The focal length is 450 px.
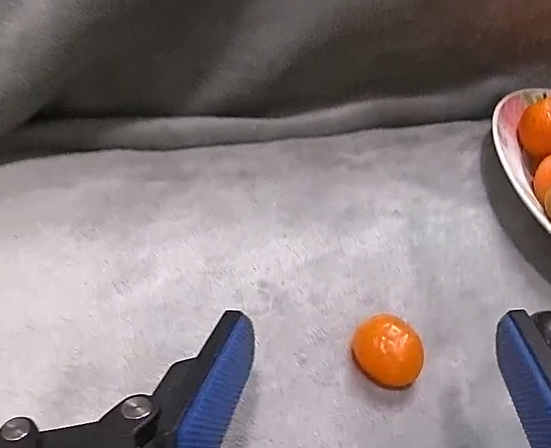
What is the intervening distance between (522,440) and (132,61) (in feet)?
0.806

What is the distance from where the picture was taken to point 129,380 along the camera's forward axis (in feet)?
0.502

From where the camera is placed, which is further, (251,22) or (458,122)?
(458,122)

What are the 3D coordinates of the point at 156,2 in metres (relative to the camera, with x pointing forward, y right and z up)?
(0.180, -0.058, 0.097)

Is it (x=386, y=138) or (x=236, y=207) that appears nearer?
(x=236, y=207)

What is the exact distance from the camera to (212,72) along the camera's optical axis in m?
0.231

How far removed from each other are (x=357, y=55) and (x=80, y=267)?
6.91 inches

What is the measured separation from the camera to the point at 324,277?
0.614 feet

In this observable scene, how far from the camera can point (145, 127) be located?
23.4 cm

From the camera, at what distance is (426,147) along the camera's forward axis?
24.8 cm

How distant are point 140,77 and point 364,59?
12.2cm

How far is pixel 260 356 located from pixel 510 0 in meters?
0.231

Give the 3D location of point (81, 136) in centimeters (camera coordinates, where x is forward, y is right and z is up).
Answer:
(22.6, -10.8, 4.5)

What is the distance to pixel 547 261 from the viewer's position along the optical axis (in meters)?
0.200

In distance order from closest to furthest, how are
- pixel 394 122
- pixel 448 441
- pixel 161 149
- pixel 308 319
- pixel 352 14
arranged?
pixel 448 441 → pixel 308 319 → pixel 352 14 → pixel 161 149 → pixel 394 122

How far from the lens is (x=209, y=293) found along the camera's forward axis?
179mm

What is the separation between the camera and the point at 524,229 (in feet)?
0.697

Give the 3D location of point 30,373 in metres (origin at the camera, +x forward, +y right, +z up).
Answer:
(0.149, -0.098, -0.057)

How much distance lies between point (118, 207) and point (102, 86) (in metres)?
0.066

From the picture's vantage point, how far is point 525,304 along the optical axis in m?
0.181

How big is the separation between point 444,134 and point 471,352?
0.479ft

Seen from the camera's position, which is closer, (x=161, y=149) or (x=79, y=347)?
(x=79, y=347)

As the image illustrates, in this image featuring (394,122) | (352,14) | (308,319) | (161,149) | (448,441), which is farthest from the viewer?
(394,122)
